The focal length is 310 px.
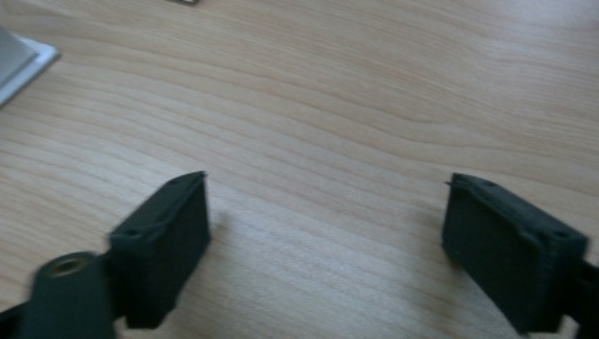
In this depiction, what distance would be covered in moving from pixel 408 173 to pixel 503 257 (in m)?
0.053

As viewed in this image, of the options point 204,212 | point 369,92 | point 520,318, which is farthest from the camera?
point 369,92

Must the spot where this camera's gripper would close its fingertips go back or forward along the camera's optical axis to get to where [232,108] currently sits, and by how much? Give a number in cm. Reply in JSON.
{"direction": "forward", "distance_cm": 1.9}

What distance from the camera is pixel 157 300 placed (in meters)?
0.063

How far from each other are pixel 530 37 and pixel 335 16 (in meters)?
0.097

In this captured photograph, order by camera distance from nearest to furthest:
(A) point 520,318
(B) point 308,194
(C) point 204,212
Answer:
(A) point 520,318 < (C) point 204,212 < (B) point 308,194

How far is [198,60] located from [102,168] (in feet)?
0.211

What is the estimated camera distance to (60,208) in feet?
0.362

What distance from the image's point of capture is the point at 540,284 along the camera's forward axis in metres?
0.058

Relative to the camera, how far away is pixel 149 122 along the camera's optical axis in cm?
12.8

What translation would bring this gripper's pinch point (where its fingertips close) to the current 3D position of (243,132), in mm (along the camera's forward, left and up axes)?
(13, 31, 22)

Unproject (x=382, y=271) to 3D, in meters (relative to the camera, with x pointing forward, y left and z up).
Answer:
(0.100, -0.027, -0.034)

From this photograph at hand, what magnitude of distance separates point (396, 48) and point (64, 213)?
15.5 cm

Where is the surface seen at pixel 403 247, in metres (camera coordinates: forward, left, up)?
(0.104, -0.035, -0.027)

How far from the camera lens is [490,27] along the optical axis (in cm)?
15.4

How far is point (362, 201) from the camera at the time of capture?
0.366ft

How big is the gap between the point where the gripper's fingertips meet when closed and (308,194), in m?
0.006

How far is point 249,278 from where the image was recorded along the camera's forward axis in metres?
0.099

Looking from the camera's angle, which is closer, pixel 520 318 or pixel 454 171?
pixel 520 318

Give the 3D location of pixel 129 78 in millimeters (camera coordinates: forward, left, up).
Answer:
(139, 77, 41)

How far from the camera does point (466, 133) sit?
0.125 m

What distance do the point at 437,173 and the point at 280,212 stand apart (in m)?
0.061

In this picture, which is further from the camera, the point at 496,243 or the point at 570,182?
the point at 570,182

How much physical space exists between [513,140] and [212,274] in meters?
0.126

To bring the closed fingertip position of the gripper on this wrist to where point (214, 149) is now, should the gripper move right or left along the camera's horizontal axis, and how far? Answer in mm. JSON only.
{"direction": "left", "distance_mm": 42}

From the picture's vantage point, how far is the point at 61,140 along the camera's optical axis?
12.4cm
